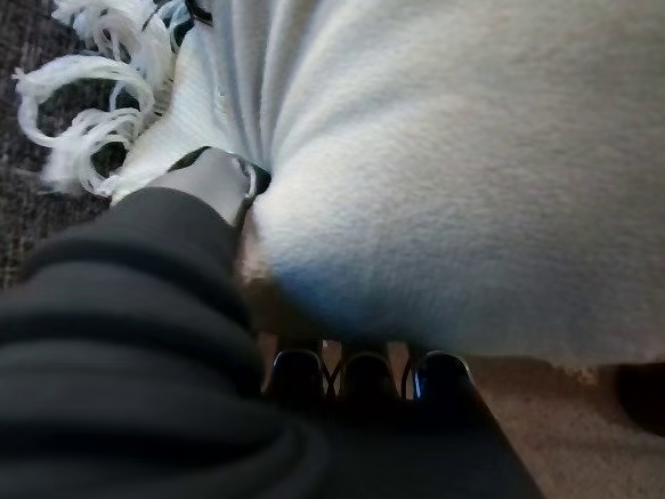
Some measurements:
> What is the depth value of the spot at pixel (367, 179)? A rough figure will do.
Around 7 centimetres
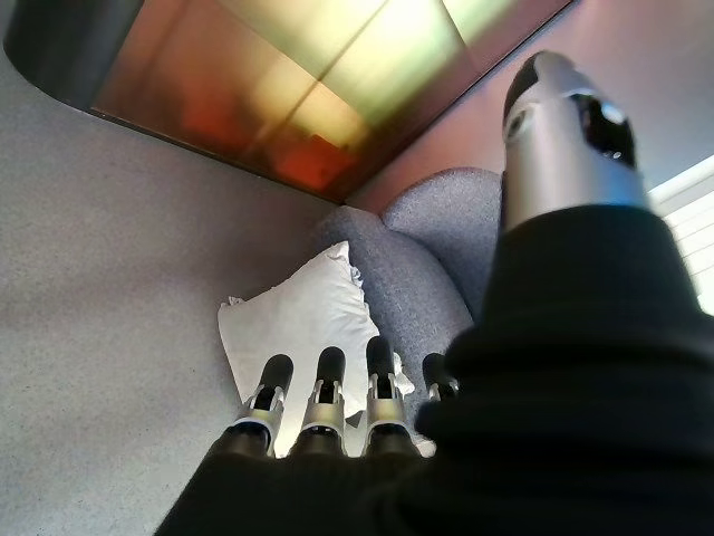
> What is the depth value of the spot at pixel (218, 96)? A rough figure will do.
Around 107 centimetres
